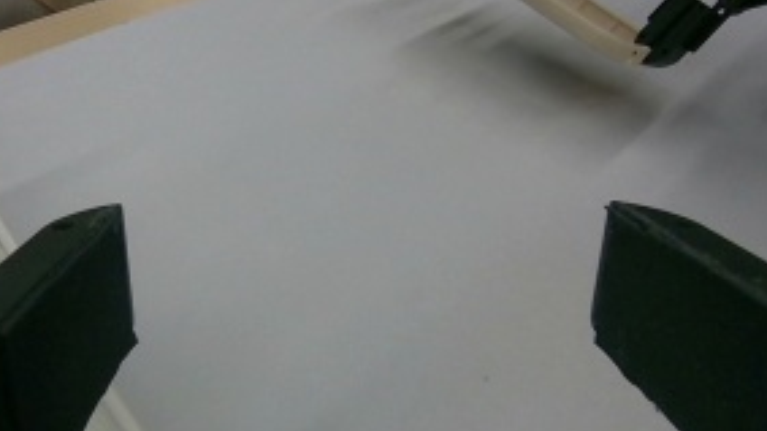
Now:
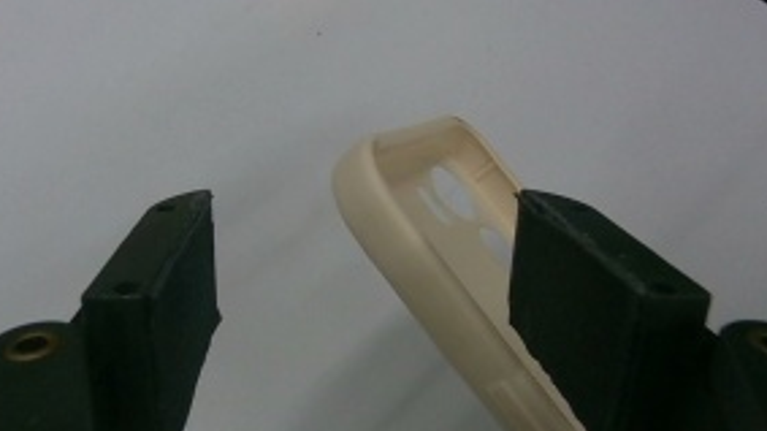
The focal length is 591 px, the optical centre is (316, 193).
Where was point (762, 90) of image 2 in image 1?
hidden
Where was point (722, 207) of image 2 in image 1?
[677, 75]
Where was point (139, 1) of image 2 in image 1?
[256, 6]
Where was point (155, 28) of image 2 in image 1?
[269, 17]
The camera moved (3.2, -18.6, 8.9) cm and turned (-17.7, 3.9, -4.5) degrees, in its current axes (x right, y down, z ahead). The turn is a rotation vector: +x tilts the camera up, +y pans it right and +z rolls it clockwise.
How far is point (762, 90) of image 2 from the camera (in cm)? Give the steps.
Same point in image 1: hidden, so can't triangulate
Depth by eye ~ 32.1 cm
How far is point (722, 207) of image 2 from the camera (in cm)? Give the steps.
Same point in image 1: (677, 75)
Lens distortion: small
Without the rotation = (677, 75) rotated by (17.7, -3.9, 4.5) degrees = (675, -94)
Parallax in y = -94 - 207 = -301 px
Pixels from centre = -94 - 193 = -287 px
Depth = (focal length * move down - pixels from centre * move ahead) / parallax = (591 * (-18.6) - (-287) * 8.9) / (-301) = (-10992.6 - (-2554.3)) / (-301) = -8438.3 / (-301) = 28.0 cm
